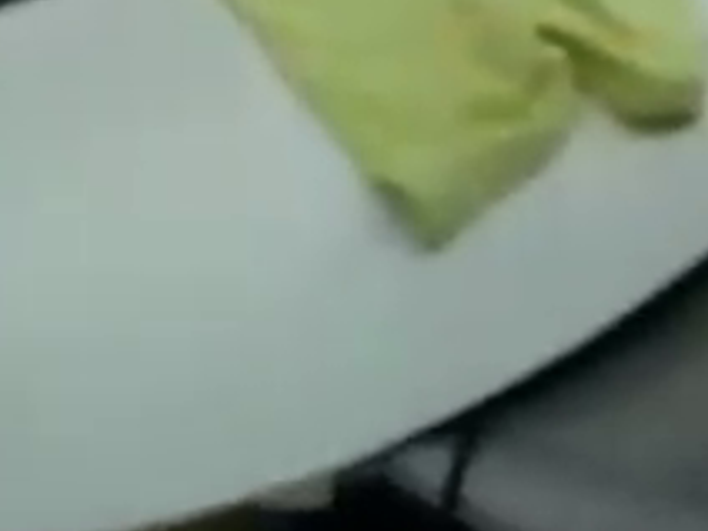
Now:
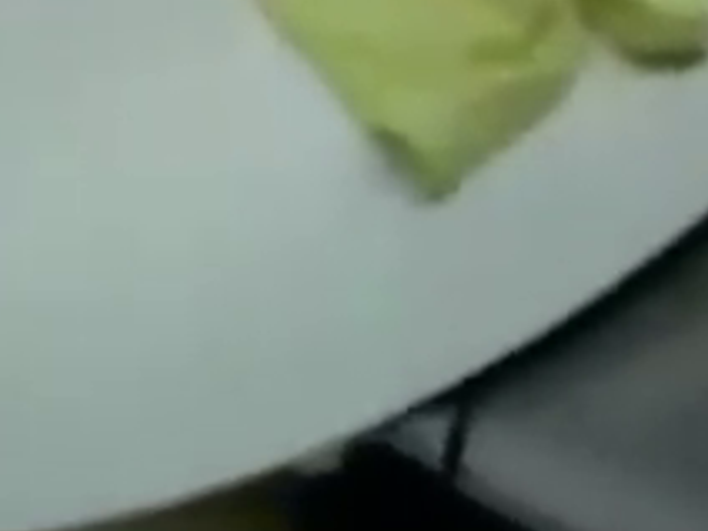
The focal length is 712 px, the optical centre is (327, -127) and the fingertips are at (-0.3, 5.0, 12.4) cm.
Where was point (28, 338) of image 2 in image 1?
[30, 365]
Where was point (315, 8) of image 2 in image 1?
[326, 67]
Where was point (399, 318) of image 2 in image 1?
[397, 357]
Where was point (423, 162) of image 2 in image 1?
[420, 212]
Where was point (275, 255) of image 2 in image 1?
[280, 296]
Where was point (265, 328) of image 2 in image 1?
[268, 363]
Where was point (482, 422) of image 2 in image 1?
[482, 455]
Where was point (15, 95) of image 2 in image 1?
[30, 138]
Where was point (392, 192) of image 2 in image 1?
[392, 242]
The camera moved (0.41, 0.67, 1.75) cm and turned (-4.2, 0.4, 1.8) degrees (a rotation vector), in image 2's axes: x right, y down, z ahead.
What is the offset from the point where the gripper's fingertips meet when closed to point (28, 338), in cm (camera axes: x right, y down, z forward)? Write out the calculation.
In image 1: (30, 365)
Lens distortion: too large to triangulate
Estimated depth ≈ 20.1 cm
Right of the camera ≈ -10.9 cm
Down from the camera ≈ 17.0 cm
Offset = (right, down, depth) - fingertips = (-10.9, 17.0, 20.1) - (-0.3, 5.0, 12.4) = (-10.6, 12.0, 7.7) cm
Between the fingers? no
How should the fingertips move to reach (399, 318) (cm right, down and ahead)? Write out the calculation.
In image 1: (397, 357)
Lens distortion: too large to triangulate
Estimated depth ≈ 23.4 cm
Right of the camera ≈ 2.8 cm
Down from the camera ≈ 17.2 cm
Offset = (right, down, depth) - fingertips = (2.8, 17.2, 23.4) - (-0.3, 5.0, 12.4) = (3.1, 12.2, 11.0) cm
Between the fingers? no
